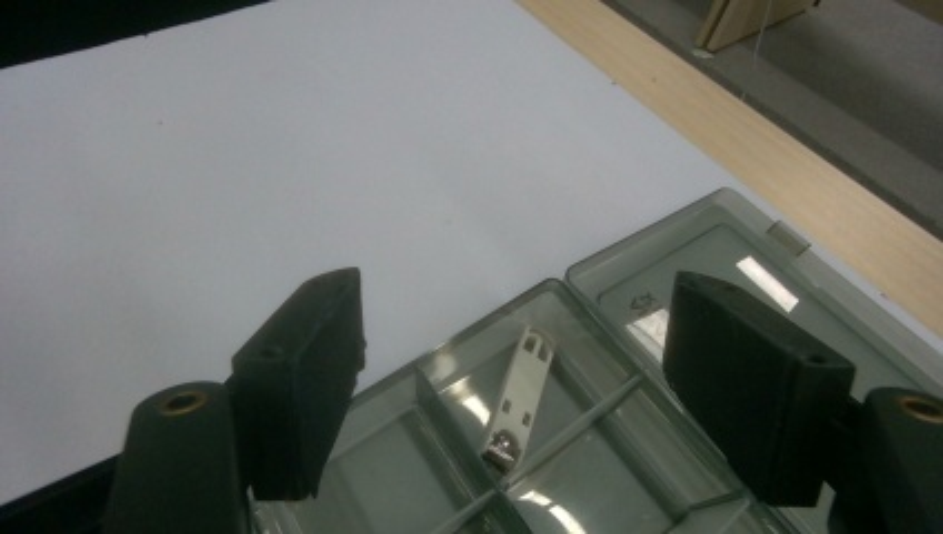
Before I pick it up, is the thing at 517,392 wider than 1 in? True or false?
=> false
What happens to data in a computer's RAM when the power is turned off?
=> The data in ordinary RAM is lost when the power goes off.
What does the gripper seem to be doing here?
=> It seems to be picking up or placing a small pale strip in a divided plastic box.
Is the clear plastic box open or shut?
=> The plastic box is open.
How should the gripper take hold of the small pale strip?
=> Grip it gently by its long sides and lift it straight up so it clears the dividers.
